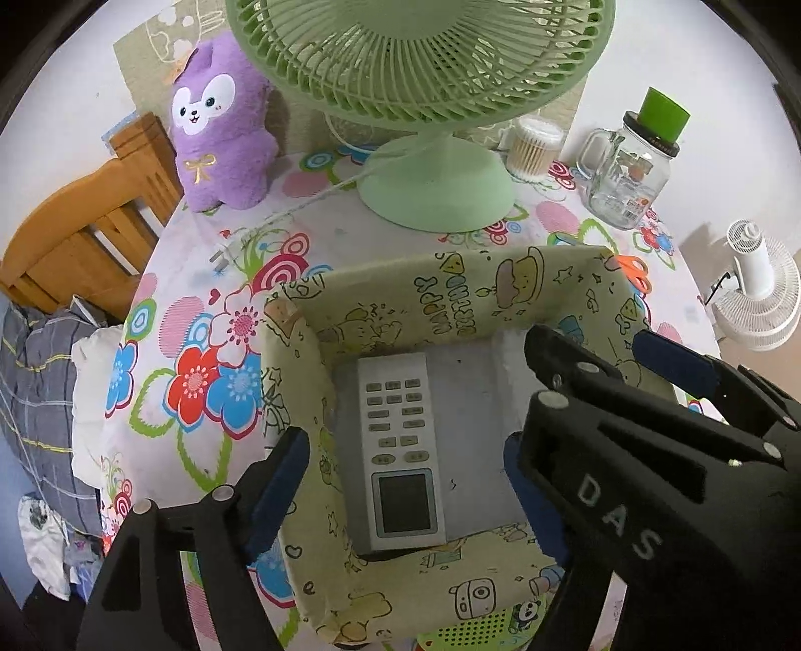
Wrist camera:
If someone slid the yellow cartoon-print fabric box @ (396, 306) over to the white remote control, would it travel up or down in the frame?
Down
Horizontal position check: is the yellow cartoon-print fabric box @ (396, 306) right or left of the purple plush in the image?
Right
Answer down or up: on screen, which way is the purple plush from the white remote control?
Up
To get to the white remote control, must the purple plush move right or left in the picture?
Right
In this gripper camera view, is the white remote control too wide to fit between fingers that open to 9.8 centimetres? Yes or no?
No
